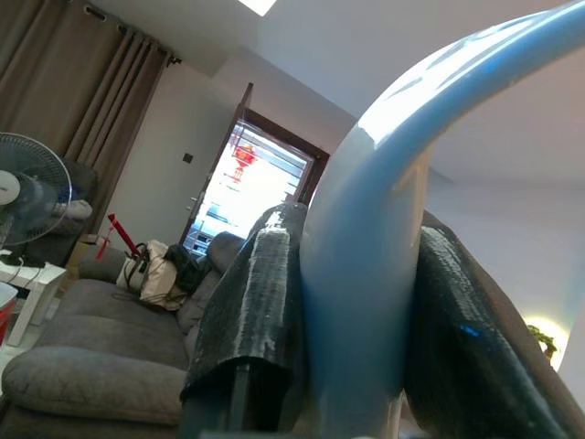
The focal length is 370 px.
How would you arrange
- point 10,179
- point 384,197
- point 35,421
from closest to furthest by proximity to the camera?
point 384,197 < point 35,421 < point 10,179

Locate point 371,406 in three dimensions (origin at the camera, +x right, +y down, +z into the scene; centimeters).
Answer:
(1.4, 3.5, 6.7)

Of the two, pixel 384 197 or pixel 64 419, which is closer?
pixel 384 197

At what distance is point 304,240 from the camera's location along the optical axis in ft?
0.214

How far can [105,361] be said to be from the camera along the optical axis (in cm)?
94.1

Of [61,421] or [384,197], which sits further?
[61,421]

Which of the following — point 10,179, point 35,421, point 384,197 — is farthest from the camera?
point 10,179

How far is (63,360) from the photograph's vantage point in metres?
0.881

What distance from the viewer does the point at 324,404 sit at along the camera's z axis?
66 millimetres

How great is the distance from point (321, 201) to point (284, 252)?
0.011 metres

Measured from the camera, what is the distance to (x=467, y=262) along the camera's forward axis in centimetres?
6.4

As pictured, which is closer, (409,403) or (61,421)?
(409,403)

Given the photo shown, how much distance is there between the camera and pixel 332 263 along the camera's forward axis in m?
0.062

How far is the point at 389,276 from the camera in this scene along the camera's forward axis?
62 mm

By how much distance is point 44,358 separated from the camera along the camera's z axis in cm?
86.5

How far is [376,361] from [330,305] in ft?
0.045

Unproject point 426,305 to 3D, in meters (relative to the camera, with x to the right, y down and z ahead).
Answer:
(0.022, 0.015, 0.062)

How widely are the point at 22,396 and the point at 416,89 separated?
104.4 cm

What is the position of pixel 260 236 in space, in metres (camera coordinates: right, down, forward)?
(-0.006, 0.004, 0.069)

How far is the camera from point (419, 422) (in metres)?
0.065
